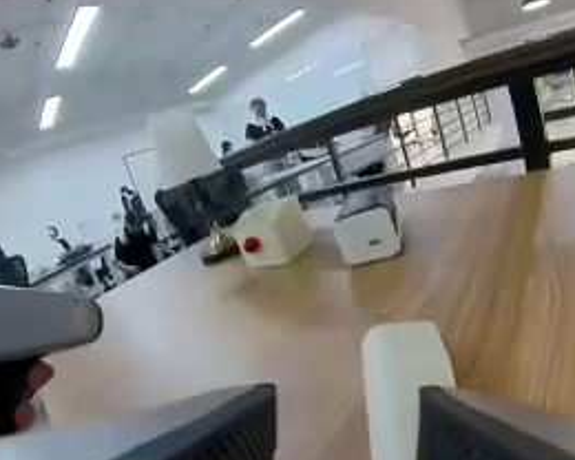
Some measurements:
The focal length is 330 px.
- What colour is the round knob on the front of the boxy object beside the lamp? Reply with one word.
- Red
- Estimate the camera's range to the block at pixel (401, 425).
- I'd say 16.7 centimetres.
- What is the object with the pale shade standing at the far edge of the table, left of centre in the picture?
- It is a table lamp.
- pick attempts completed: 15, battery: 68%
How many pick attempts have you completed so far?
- I have completed 15 pick attempts.
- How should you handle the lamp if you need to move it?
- Grip the base and keep it upright.
